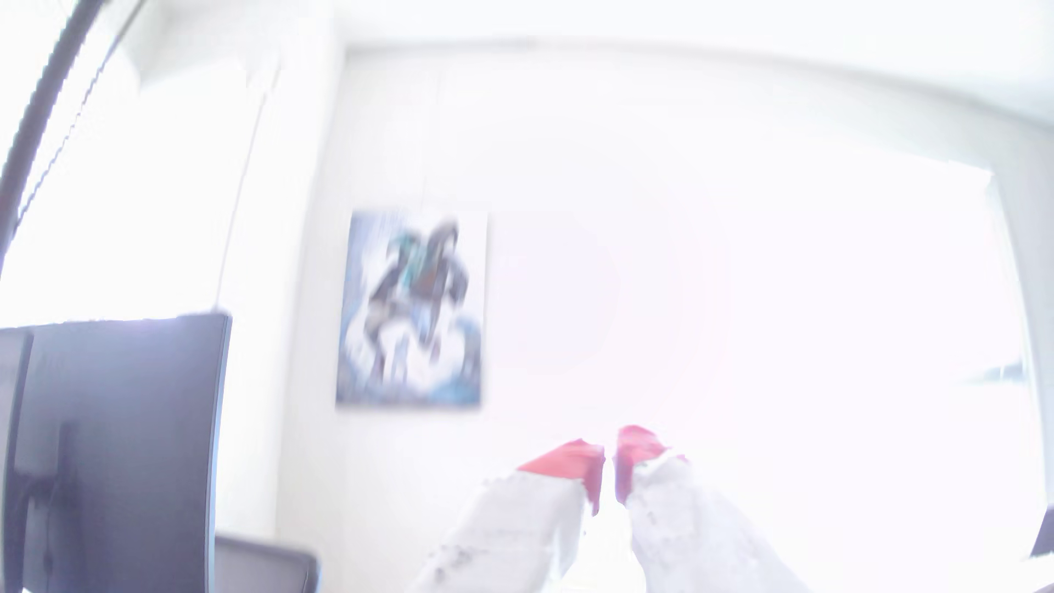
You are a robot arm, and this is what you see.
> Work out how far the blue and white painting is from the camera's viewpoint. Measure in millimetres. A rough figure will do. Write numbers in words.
One thousand six hundred six millimetres
